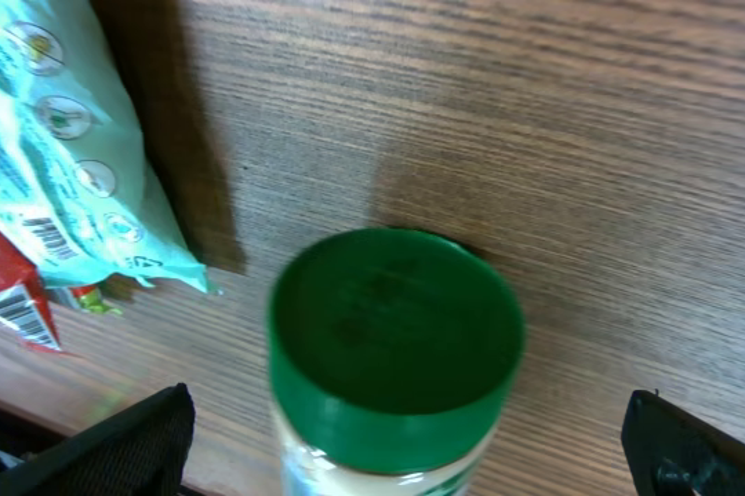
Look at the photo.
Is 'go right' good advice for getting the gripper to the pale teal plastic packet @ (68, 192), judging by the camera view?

No

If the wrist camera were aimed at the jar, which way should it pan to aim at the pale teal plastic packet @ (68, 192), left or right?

Left

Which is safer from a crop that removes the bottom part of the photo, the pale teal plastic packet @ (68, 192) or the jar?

The pale teal plastic packet

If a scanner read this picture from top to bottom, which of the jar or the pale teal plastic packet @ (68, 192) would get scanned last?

The jar

